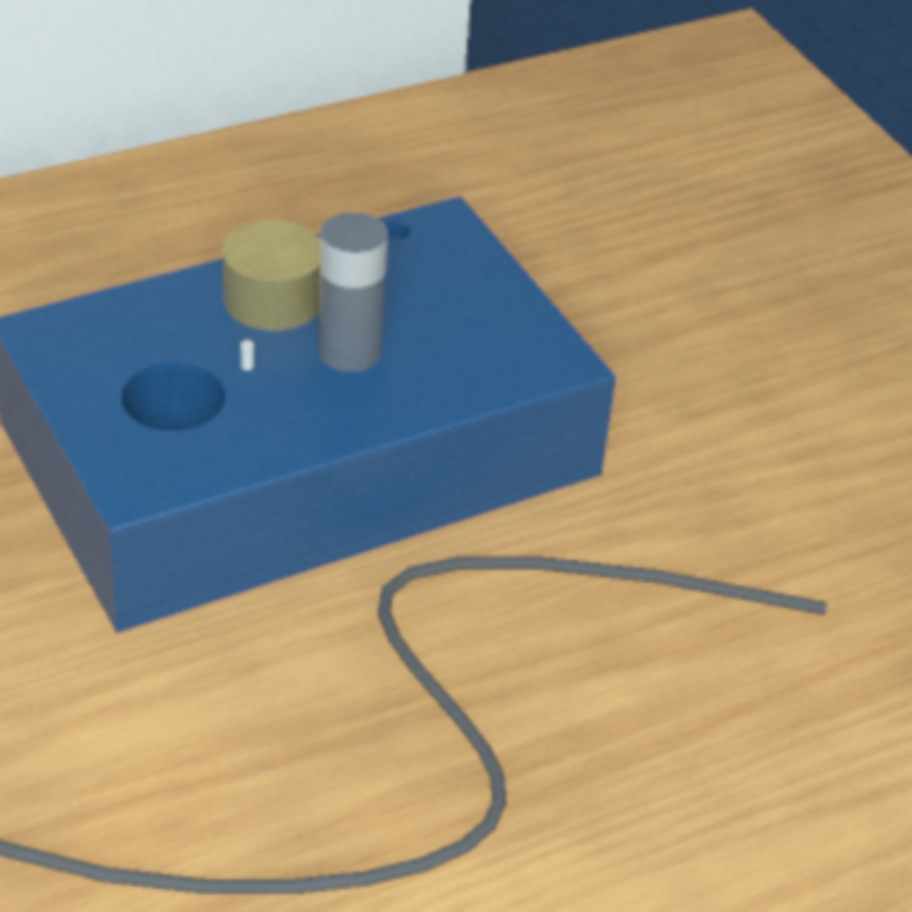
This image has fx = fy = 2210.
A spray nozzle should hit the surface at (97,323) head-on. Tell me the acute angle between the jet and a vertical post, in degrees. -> 0°
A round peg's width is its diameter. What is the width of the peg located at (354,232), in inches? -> 0.9 inches
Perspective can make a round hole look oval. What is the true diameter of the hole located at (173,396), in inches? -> 1.4 inches
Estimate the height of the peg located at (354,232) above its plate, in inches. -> 2.1 inches
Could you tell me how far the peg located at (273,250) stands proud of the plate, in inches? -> 0.9 inches
